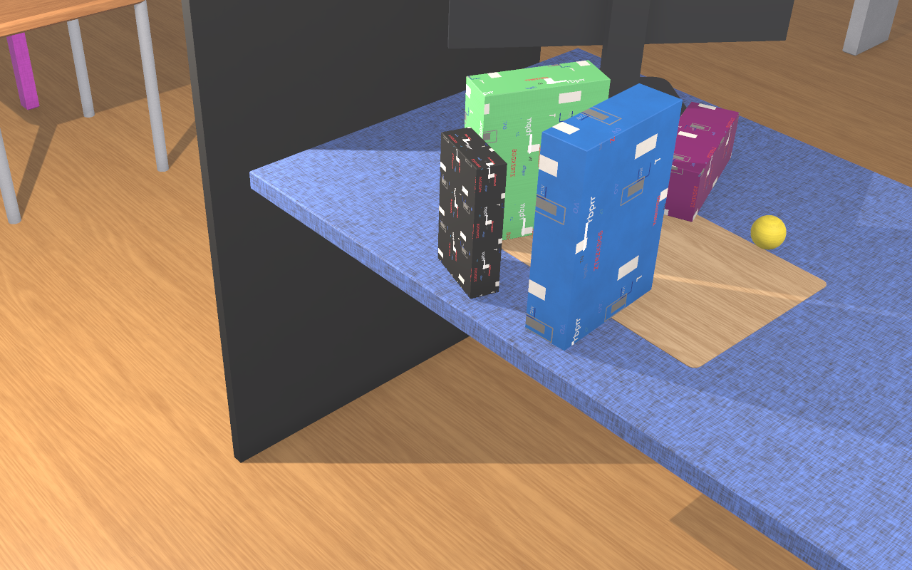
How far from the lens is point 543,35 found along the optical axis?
62.96 inches

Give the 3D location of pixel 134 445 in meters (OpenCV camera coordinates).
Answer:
(-0.562, 0.280, 1.916)

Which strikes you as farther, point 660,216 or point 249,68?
point 249,68

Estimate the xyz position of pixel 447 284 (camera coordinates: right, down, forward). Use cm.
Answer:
(-1.0, 0.0, 128.5)

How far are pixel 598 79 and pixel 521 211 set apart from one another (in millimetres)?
186

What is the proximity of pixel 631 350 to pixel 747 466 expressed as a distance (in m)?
0.196

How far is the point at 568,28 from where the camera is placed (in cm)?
159.8

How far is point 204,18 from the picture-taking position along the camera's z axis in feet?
4.734

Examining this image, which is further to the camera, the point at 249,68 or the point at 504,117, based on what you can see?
the point at 249,68

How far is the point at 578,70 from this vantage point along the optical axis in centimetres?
130.5

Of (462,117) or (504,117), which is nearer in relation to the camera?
(504,117)

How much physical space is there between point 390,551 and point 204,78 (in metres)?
0.784

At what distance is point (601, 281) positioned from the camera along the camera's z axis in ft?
3.887

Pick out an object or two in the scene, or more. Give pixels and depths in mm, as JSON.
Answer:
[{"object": "ball", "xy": [768, 232], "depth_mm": 1340}]

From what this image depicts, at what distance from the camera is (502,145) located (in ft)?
4.217

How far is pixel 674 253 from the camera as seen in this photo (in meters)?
1.354

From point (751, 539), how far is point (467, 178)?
0.922 metres

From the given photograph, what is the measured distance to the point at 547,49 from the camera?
339.5cm
